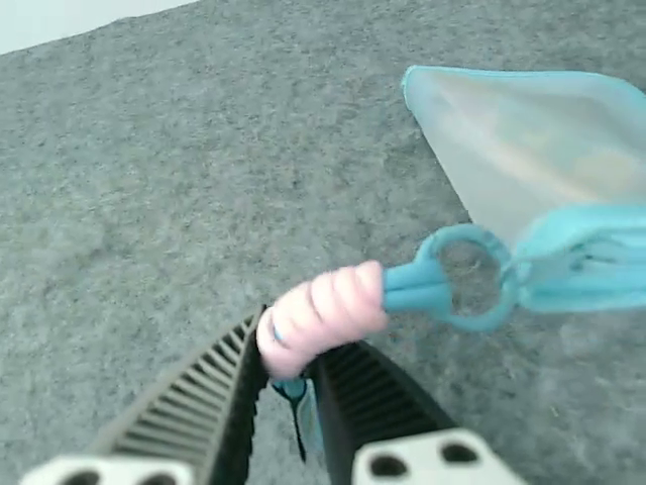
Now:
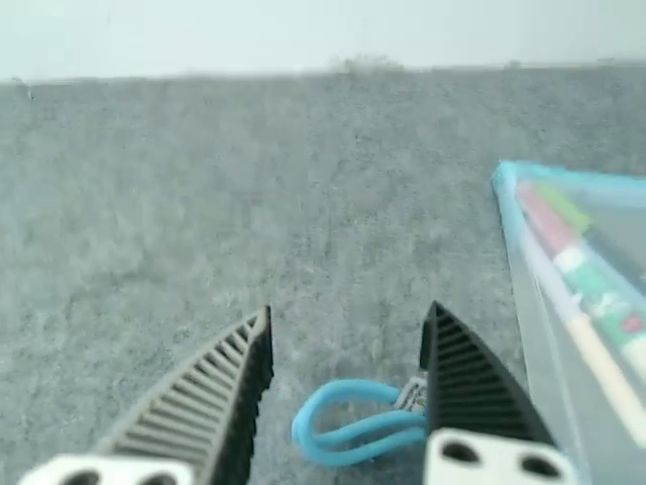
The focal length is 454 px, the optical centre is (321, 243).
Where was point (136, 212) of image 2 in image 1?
[89, 187]
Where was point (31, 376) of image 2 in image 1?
[23, 376]
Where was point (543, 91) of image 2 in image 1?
out of view
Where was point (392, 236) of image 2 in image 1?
[359, 151]
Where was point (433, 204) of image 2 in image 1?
[397, 106]
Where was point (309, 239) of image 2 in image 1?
[273, 175]
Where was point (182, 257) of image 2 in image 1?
[146, 223]
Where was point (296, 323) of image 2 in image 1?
[276, 265]
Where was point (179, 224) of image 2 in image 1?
[135, 190]
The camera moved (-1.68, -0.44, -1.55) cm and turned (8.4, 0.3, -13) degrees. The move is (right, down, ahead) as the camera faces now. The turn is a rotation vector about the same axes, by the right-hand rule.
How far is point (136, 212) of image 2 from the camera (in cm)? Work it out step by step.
Match in image 1: (89, 187)
Lens distortion: small
With the camera's turn undone = (89, 187) rotated by (-8.4, -0.3, 13) degrees = (100, 203)
Shift in x = 100 − 136 = -36 px
Pixels from centre = 100 − 321 = -221 px
Depth = (focal length × move right − pixels from centre × move ahead) / shift = (454 × (-1.68) − (-221) × (-1.55)) / (-36) = (-762.72 − 342.55) / (-36) = -1105.27 / (-36) = 30.7 cm
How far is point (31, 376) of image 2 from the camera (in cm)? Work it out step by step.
Match in image 1: (23, 376)
Lens distortion: small
With the camera's turn undone = (23, 376) rotated by (-8.4, -0.3, 13) degrees = (-25, 376)
Shift in x = -25 − 31 = -56 px
Pixels from centre = -25 − 321 = -346 px
Depth = (focal length × move right − pixels from centre × move ahead) / shift = (454 × (-1.68) − (-346) × (-1.55)) / (-56) = (-762.72 − 536.3) / (-56) = -1299.02 / (-56) = 23.2 cm
